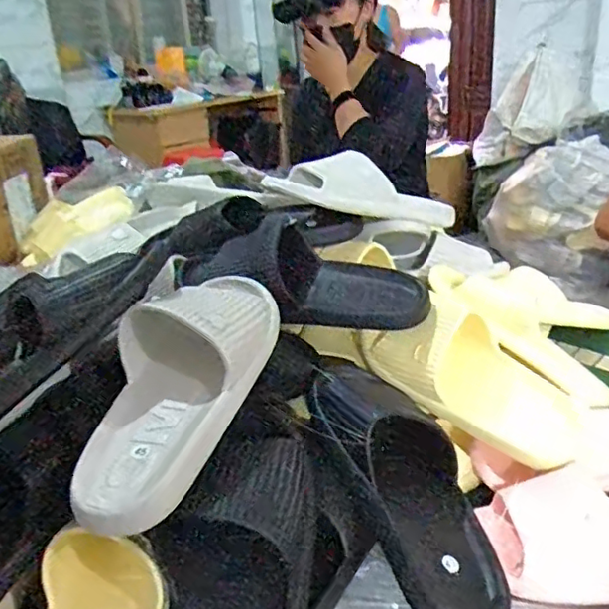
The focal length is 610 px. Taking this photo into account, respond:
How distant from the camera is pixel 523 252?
8.169 ft

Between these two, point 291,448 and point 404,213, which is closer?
point 291,448

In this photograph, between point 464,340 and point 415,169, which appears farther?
point 415,169

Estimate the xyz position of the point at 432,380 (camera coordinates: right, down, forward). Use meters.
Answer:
(0.124, 0.073, 0.583)

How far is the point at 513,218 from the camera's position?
2500mm

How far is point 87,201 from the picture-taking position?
1294 mm

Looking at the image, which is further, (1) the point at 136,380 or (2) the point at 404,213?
(2) the point at 404,213

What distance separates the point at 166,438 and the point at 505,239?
2.32 meters

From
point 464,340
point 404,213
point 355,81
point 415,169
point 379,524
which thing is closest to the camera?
point 379,524

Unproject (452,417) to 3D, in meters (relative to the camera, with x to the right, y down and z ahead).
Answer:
(0.143, 0.109, 0.585)

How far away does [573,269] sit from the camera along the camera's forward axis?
241.0cm

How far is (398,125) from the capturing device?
1.42 metres

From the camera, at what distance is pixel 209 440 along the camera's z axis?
441 millimetres

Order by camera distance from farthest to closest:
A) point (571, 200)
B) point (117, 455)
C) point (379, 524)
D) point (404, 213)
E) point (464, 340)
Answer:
point (571, 200) → point (404, 213) → point (464, 340) → point (379, 524) → point (117, 455)

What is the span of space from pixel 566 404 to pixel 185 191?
100.0cm

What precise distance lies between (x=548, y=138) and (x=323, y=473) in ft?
8.30

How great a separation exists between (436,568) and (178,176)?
1097mm

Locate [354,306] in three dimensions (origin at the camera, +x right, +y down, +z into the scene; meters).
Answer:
(0.052, 0.003, 0.631)

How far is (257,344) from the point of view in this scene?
0.51m

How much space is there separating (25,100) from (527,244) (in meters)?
2.02

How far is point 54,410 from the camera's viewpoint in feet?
1.74

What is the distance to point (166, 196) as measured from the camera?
4.387 ft

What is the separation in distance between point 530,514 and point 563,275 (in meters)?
2.10
